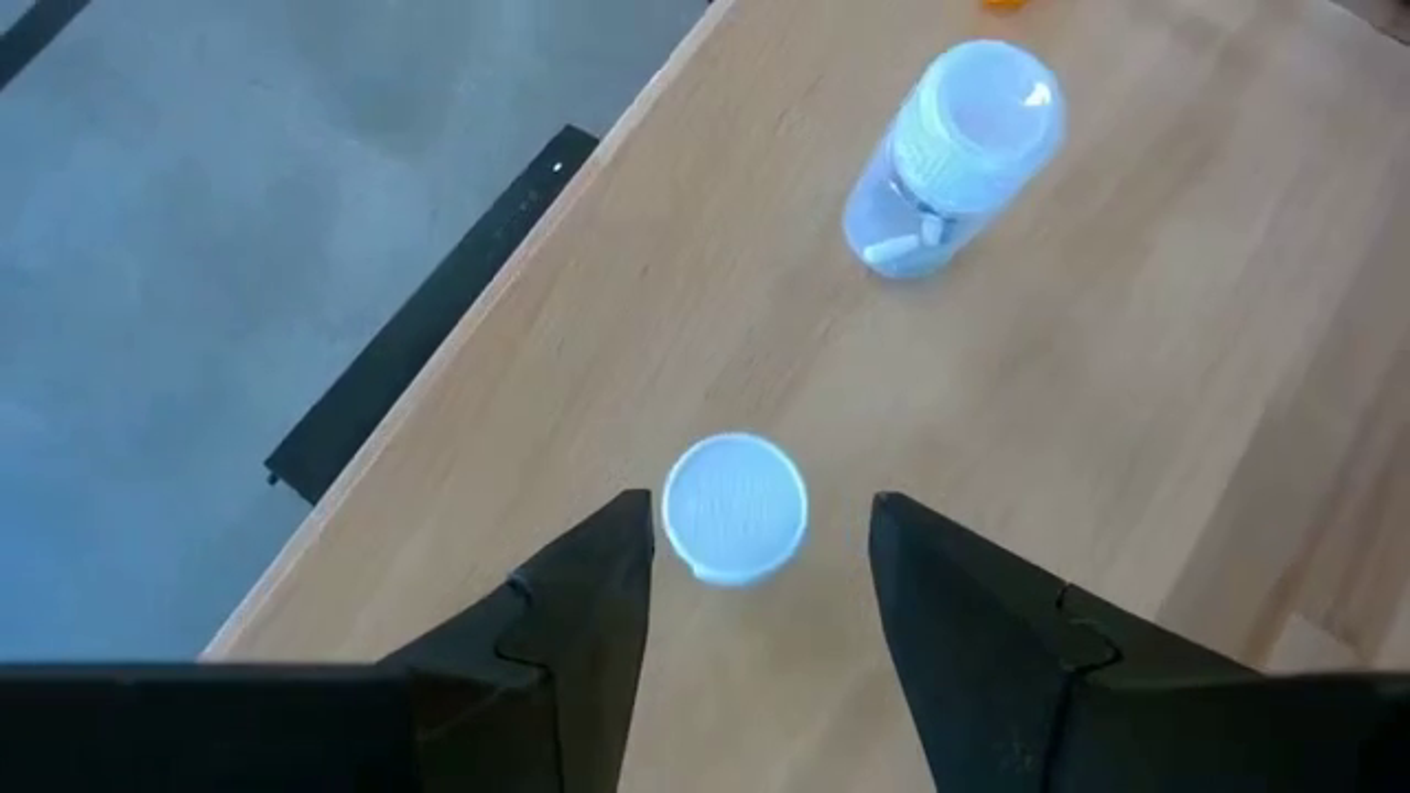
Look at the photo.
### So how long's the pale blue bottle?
6.3cm

